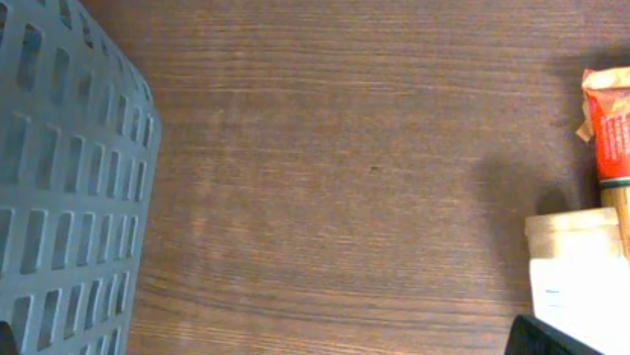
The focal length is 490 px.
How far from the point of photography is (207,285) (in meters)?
0.35

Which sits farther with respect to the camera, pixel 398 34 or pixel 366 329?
pixel 398 34

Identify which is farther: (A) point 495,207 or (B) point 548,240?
(A) point 495,207

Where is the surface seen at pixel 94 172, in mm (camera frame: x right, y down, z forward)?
(-119, -3, 256)

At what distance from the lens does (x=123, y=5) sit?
39.2cm

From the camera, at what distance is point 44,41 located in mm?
194

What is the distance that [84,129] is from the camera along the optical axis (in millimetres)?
237

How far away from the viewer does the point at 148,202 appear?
0.36m

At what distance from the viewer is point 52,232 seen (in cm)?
21.4

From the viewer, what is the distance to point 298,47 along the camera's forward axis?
1.223 ft

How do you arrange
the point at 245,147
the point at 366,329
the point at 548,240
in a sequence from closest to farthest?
the point at 548,240 → the point at 366,329 → the point at 245,147

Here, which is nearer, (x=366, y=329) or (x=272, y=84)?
(x=366, y=329)

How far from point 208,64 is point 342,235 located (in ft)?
0.55

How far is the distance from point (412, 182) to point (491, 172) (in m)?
0.05

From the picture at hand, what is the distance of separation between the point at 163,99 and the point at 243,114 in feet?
0.22

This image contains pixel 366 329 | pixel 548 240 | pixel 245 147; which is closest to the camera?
pixel 548 240

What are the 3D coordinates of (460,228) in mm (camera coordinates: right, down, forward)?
(97, 34, 345)

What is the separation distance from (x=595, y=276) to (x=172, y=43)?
0.33m

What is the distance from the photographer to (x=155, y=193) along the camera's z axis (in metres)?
0.37

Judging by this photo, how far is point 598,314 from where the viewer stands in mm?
286

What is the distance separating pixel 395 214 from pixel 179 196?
0.521 feet

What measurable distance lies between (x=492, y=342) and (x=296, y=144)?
186 millimetres

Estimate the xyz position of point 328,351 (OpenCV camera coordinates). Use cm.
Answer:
(0.8, 11.9, 34.2)
